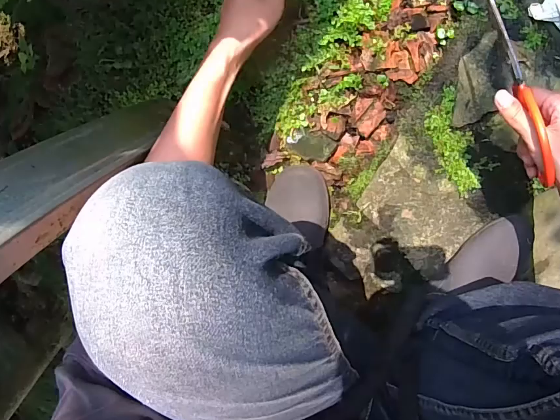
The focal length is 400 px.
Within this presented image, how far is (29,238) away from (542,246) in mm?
623

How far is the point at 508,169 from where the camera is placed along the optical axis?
18.75 inches

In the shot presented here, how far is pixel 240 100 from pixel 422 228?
12.19 inches

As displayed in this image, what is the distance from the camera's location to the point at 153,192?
0.175 metres

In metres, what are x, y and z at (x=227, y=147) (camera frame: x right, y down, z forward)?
(-0.075, -0.088, 0.566)

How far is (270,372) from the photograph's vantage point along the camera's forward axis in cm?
19.2

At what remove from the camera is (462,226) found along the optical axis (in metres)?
0.520

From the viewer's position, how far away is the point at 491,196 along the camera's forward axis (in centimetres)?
49.1

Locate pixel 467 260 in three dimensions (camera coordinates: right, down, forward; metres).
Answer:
(0.246, 0.069, 0.489)

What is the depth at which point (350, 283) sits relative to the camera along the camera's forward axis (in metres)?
0.612

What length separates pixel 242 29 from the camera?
1.264 ft

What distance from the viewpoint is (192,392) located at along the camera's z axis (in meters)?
0.169

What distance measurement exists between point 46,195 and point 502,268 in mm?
525

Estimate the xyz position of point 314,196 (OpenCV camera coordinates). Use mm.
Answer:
(48, -19, 558)

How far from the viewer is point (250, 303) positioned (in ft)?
0.533
